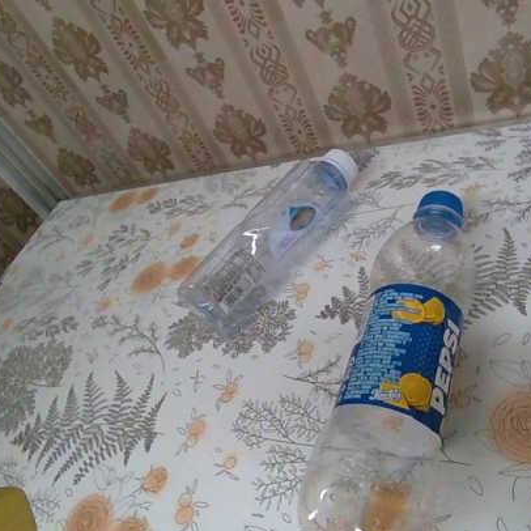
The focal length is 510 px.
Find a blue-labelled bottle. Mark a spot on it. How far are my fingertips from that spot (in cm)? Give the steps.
Where the fingertips would meet: at (286, 508), depth ~ 9.3 cm
Blue-labelled bottle: at (251, 262), depth ~ 37.7 cm
Ahead = object depth - fingertip depth = 37.7 - 9.3 = 28.4 cm
Right of the fingertips ~ -2.2 cm
Down from the fingertips ~ -7.3 cm
Total distance = sqrt(ahead**2 + right**2 + down**2) = sqrt(28.4**2 + (-2.2)**2 + (-7.3)**2) = 29.4 cm
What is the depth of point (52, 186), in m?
0.76
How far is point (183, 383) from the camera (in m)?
0.39
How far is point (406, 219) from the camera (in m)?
0.40
